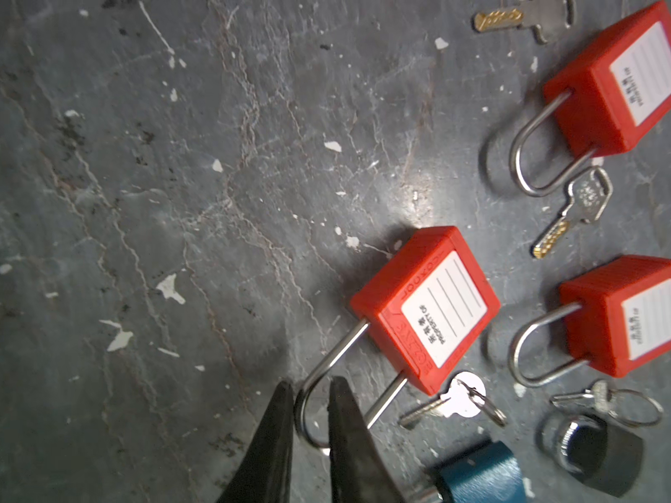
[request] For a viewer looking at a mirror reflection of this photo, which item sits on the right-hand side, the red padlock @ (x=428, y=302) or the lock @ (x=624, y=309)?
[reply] the red padlock
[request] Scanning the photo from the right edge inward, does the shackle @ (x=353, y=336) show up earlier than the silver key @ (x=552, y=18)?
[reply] no
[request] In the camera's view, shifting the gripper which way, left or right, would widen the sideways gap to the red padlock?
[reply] left
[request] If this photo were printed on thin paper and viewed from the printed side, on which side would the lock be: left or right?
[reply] right
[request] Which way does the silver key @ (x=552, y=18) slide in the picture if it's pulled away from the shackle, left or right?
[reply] right
